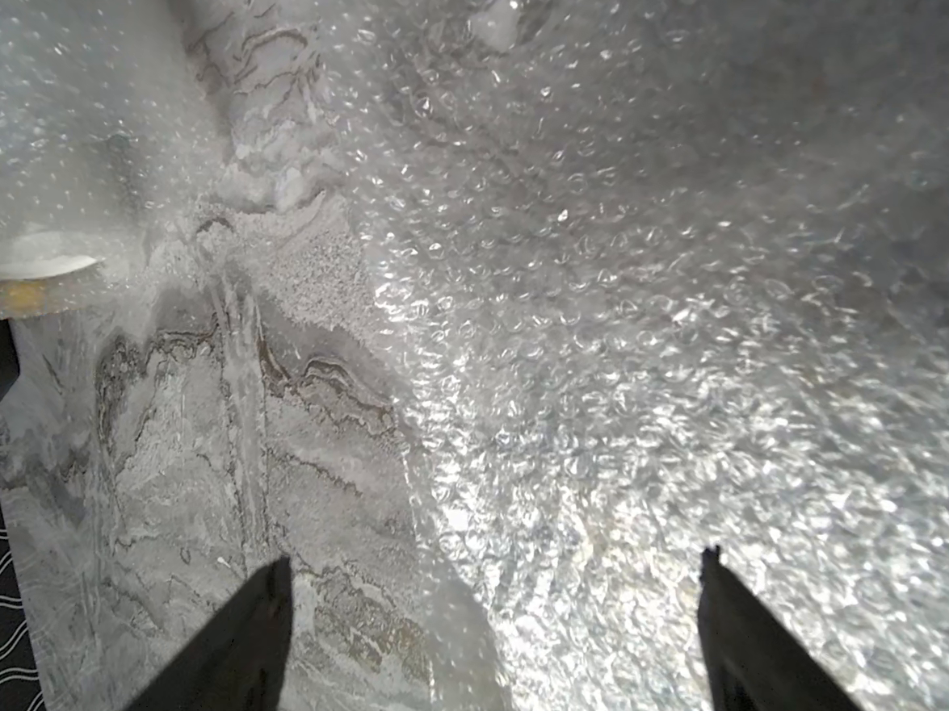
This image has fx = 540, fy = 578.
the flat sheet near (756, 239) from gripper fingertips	10 cm
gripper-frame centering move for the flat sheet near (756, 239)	6 cm to the right, then 4 cm up
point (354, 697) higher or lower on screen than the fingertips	lower
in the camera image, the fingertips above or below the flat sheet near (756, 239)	below
